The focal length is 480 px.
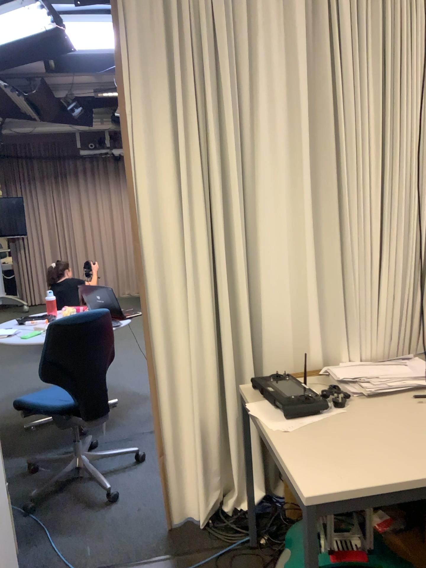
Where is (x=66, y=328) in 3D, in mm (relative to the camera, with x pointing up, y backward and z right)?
(-227, -2346, -726)

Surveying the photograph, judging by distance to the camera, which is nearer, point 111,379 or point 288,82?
point 288,82

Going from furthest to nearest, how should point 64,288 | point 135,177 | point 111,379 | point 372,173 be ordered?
1. point 111,379
2. point 64,288
3. point 372,173
4. point 135,177

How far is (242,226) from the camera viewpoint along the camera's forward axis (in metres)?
2.10

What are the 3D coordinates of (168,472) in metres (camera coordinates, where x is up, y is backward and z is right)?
(-0.88, -2.20, -0.21)

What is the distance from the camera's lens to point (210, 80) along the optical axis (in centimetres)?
196

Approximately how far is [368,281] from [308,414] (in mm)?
818

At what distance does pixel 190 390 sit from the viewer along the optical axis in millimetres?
2145

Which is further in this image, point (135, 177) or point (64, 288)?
point (64, 288)

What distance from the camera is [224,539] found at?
2158 millimetres

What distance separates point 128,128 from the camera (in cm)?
195

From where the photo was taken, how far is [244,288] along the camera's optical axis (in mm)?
2137

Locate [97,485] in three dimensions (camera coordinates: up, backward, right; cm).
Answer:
(-107, -251, -61)

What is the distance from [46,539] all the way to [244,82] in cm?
222

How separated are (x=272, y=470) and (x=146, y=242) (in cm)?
122

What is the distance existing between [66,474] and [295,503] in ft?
5.12

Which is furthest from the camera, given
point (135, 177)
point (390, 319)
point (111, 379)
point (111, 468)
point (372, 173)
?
point (111, 379)

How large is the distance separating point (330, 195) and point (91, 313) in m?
1.34

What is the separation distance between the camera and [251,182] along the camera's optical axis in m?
2.08

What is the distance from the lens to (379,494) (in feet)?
4.31

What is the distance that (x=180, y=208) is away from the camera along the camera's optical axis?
2014 mm

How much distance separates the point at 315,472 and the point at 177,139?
1.37 metres

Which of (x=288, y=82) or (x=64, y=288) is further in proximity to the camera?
(x=64, y=288)
